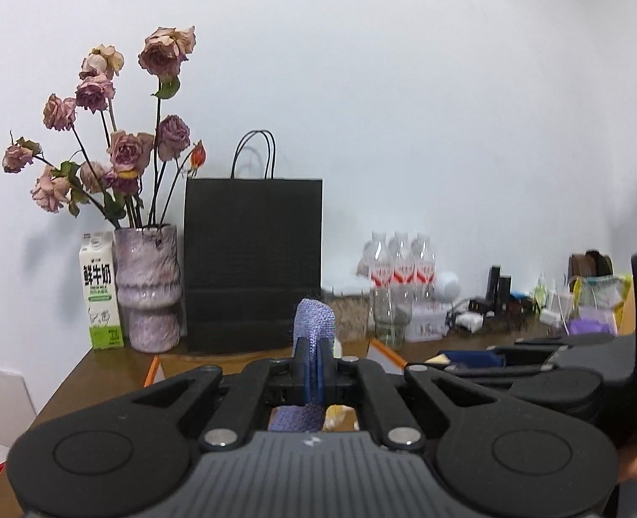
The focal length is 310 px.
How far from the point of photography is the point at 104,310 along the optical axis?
1.666ft

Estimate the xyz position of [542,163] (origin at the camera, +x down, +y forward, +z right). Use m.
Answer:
(-0.337, 0.854, 0.781)

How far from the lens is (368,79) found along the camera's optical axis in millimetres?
668

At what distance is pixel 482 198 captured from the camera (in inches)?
31.42

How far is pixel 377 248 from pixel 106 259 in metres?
0.57

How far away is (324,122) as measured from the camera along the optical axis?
2.165 feet

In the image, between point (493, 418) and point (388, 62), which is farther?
point (388, 62)

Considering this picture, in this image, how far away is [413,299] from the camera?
0.70 m

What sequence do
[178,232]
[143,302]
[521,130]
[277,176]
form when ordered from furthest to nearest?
[521,130] → [277,176] → [178,232] → [143,302]

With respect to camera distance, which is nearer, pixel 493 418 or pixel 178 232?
pixel 493 418

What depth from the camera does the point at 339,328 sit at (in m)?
0.62

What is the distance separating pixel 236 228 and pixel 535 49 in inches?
50.66

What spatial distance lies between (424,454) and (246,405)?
0.04 meters

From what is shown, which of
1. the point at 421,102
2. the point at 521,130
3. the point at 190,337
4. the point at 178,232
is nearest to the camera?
the point at 190,337

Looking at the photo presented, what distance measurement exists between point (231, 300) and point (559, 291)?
0.87 meters

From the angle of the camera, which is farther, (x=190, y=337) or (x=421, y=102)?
(x=421, y=102)

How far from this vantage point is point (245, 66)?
0.60 metres

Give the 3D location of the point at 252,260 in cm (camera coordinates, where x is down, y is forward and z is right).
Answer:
(0.2, 55.7, -11.9)

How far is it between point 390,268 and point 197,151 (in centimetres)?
47.5

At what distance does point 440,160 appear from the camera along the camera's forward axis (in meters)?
0.75

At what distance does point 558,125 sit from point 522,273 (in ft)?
2.01

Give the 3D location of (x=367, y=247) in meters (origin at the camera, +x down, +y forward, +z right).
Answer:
(-0.027, 0.713, 0.112)

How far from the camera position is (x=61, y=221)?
1.768ft
